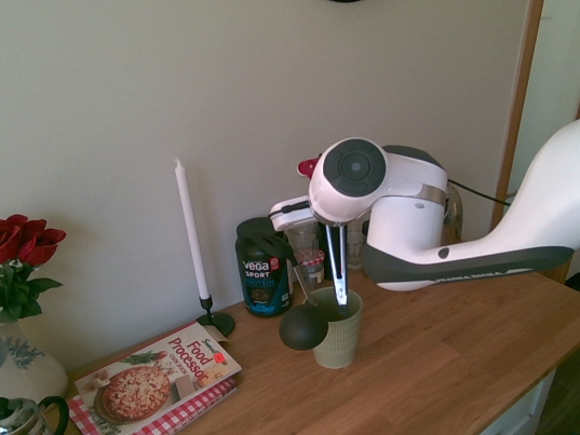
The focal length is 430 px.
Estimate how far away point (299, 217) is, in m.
0.65
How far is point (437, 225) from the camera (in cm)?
54.3
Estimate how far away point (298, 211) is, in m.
0.65
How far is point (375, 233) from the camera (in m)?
0.55
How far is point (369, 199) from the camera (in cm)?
49.1
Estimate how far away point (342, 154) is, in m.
0.49
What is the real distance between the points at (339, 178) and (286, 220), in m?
0.18
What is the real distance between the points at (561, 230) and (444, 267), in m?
0.13
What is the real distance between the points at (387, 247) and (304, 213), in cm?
17.6
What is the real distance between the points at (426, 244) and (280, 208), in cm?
22.9
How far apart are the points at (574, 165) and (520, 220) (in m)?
0.07
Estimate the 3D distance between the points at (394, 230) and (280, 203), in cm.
20.6
